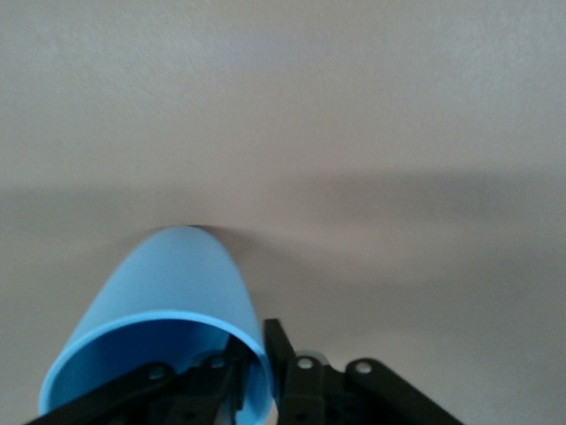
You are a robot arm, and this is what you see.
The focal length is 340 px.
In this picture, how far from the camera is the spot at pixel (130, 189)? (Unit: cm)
20.7 cm.
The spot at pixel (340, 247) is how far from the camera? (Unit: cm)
21.6 cm.
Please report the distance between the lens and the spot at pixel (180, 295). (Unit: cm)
12.5 cm.
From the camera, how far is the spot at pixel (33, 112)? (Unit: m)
0.195 m.
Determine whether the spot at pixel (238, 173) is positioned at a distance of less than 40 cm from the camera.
Yes.
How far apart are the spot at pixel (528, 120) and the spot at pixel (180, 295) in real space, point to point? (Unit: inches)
8.2 in.
